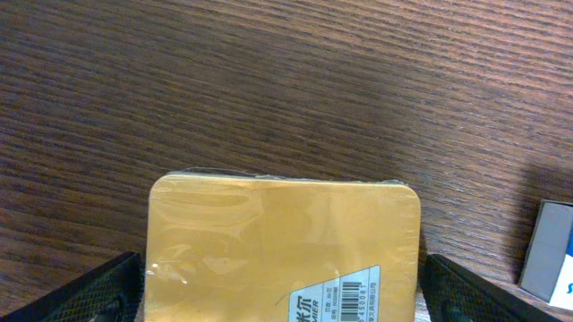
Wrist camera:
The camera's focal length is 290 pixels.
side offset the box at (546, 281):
Right 8cm
